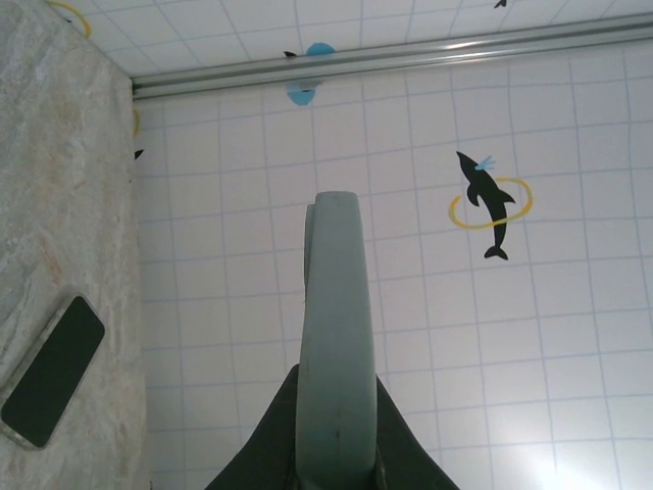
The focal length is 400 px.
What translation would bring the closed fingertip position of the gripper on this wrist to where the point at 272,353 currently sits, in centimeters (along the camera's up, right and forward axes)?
(-14.3, -8.8, 56.4)

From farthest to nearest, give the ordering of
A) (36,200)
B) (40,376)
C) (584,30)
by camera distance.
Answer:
(584,30), (36,200), (40,376)

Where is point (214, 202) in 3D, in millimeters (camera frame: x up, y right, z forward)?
(75, -188, 679)

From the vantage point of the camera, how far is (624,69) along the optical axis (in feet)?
2.128

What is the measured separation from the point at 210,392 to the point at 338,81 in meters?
0.563

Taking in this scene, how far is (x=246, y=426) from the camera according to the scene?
651 millimetres

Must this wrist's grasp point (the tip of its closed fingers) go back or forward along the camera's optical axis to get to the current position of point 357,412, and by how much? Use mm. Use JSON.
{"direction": "back", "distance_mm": 31}

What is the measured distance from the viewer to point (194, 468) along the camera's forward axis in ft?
2.151

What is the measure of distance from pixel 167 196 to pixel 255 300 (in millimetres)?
234

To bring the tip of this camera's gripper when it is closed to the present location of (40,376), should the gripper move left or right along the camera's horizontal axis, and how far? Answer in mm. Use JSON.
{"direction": "left", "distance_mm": 279}

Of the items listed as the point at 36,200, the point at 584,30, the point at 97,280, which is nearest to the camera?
the point at 36,200

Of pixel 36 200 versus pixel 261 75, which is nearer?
pixel 36 200

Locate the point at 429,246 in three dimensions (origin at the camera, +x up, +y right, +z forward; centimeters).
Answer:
(0.1, 16.9, 65.4)

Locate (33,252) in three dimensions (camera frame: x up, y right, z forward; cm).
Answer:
(-0.6, -29.8, 40.4)

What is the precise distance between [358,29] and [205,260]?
43.8 cm

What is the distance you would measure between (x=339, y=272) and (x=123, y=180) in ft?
1.945

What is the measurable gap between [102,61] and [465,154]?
564 mm

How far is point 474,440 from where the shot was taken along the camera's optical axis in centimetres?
63.4

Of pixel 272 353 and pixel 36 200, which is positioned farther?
pixel 272 353

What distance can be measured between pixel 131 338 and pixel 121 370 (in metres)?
0.047

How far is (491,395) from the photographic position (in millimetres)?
636

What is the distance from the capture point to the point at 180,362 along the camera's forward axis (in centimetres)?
66.7

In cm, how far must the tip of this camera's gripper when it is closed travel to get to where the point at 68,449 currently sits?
47.1

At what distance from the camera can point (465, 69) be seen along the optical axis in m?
0.665

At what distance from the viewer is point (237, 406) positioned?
2.157 ft

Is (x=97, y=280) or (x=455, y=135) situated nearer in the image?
(x=97, y=280)

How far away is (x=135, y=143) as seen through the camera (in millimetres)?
694
